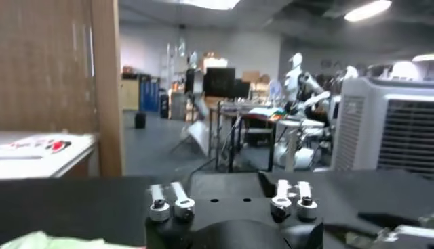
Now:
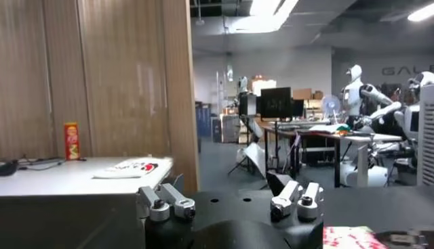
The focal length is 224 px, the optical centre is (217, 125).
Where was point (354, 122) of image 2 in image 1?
[290, 107]
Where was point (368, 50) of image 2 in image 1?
[312, 41]
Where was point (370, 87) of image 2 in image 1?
[307, 76]
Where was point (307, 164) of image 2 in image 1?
[247, 145]
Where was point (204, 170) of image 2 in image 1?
[146, 147]
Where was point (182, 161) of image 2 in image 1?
[108, 138]
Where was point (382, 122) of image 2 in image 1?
[313, 109]
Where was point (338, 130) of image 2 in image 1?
[274, 114]
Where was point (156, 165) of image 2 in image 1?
[68, 143]
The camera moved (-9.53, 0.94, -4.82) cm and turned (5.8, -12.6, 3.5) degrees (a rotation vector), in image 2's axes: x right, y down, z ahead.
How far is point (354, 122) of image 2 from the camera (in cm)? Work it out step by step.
Same point in image 1: (290, 107)
Lens distortion: small
With the camera's turn undone = (290, 107) rotated by (-5.8, 12.6, -3.5) degrees = (349, 123)
Shift in x = 349 − 354 = -5 px, too small to triangulate
Estimated depth ≈ 256.6 cm
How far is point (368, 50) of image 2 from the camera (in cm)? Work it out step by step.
Same point in image 1: (312, 41)
Lens distortion: small
With the camera's turn undone = (312, 41) rotated by (-5.8, 12.6, -3.5) degrees = (367, 50)
Shift in x = 367 − 368 = -1 px, too small to triangulate
Estimated depth ≈ 663.1 cm
